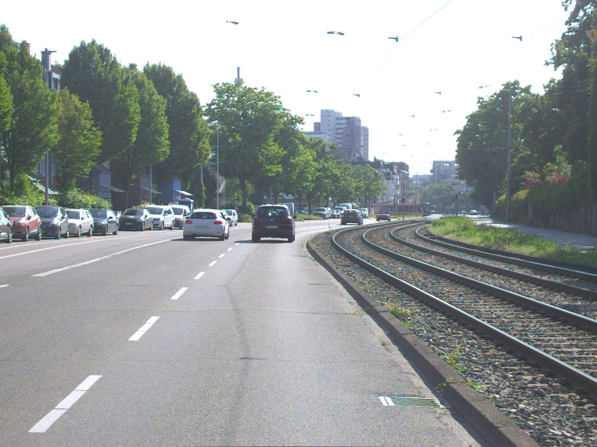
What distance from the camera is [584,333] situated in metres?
16.8

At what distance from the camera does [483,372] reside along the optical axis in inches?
478

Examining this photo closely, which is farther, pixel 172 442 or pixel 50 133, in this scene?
pixel 50 133

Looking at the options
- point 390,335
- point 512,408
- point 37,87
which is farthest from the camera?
point 37,87

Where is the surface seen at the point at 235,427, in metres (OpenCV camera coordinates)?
(-0.44, 1.41, 8.86)

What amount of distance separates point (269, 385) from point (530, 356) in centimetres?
381

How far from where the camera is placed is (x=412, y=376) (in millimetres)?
11899

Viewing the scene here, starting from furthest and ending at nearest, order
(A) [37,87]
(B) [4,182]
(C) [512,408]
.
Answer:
(B) [4,182] → (A) [37,87] → (C) [512,408]

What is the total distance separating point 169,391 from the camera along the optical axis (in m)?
10.7

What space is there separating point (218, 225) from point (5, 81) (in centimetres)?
1265

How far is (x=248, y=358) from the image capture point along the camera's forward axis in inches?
513

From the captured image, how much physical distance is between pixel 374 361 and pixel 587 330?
513 cm

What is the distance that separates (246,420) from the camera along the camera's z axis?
9185mm

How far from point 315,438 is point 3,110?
52.2m

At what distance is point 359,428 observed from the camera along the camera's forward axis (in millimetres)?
9194

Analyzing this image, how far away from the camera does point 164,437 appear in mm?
8500

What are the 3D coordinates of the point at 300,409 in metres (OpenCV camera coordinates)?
(0.01, 1.43, 9.86)

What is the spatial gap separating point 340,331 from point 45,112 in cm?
5655

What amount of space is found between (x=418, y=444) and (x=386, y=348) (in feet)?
19.3

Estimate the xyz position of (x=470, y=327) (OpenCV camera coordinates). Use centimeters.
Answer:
(230, 138, 1708)

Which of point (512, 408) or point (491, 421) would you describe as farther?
point (512, 408)

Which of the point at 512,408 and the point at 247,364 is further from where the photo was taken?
the point at 247,364

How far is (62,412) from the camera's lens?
31.2 feet
